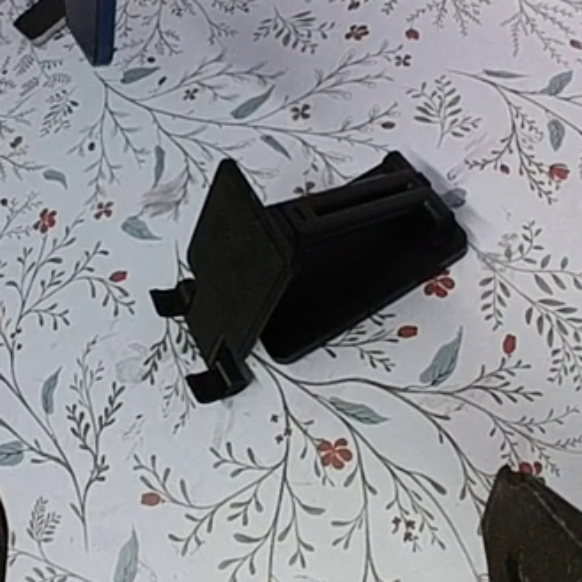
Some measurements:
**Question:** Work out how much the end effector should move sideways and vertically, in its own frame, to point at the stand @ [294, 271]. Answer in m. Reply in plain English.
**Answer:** Go 0.022 meters right and 0.032 meters down.

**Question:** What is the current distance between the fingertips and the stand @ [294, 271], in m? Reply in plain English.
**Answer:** My estimate: 0.142 meters.

